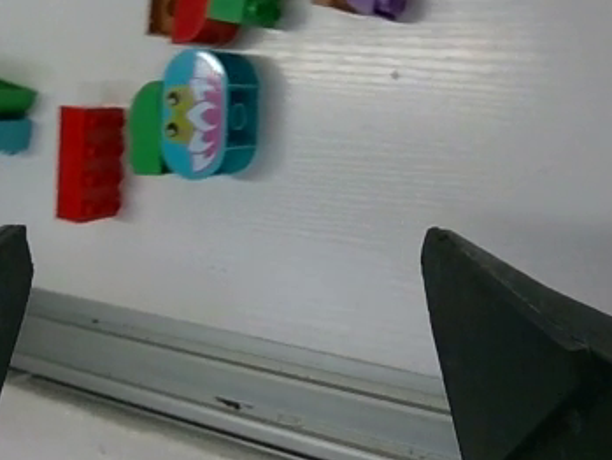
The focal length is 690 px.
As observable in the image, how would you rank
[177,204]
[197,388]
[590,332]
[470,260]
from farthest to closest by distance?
[197,388], [177,204], [470,260], [590,332]

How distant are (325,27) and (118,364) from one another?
0.795 feet

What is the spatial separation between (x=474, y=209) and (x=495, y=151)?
27mm

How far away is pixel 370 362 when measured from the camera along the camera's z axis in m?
0.342

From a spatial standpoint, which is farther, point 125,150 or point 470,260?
point 125,150

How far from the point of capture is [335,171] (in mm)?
330

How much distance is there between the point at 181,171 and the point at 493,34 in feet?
0.507

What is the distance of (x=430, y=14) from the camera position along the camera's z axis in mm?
297

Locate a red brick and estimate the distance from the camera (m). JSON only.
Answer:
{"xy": [90, 164], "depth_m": 0.364}

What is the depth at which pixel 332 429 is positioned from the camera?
36.7cm

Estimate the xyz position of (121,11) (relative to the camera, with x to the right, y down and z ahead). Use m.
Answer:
(-0.103, -0.122, 0.369)

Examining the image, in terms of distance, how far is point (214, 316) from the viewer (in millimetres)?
376

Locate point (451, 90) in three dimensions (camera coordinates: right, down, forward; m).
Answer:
(0.063, -0.061, 0.299)

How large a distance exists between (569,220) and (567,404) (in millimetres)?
218

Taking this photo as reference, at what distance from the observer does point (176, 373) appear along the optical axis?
1.335 feet

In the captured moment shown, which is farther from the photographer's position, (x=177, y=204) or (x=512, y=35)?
(x=177, y=204)

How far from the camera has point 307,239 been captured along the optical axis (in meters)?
0.343

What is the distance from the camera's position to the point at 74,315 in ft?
1.415
